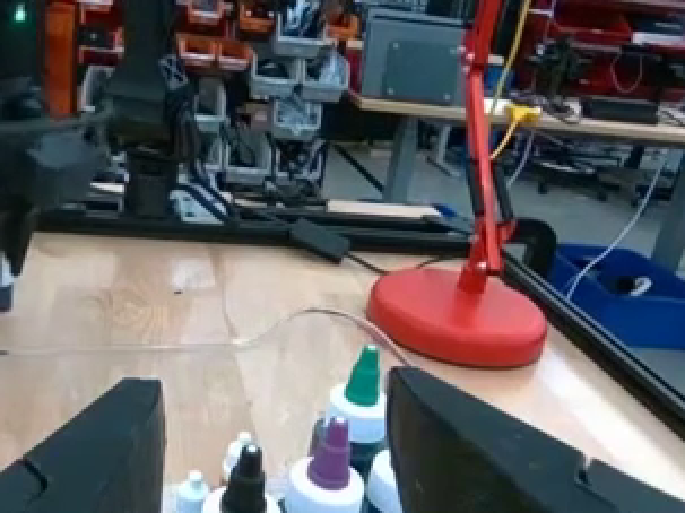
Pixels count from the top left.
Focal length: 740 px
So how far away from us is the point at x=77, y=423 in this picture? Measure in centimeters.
7.9
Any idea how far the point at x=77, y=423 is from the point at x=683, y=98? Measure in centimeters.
409.8
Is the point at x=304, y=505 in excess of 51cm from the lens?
No.
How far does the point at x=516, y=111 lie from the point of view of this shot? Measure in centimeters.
240.2
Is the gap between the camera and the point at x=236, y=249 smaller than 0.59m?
No.
